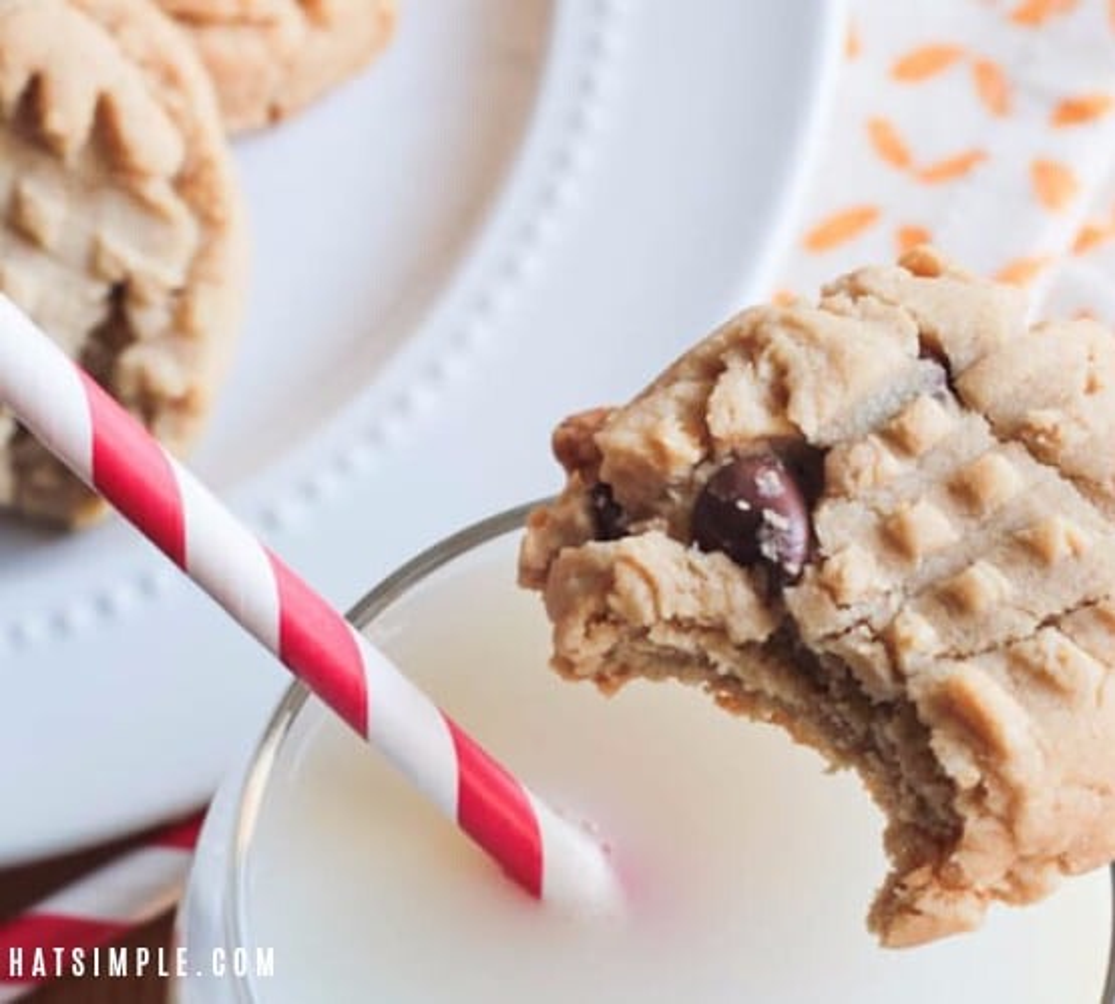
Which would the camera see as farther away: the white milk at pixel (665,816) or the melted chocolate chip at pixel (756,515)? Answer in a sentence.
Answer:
The farther one is the white milk.
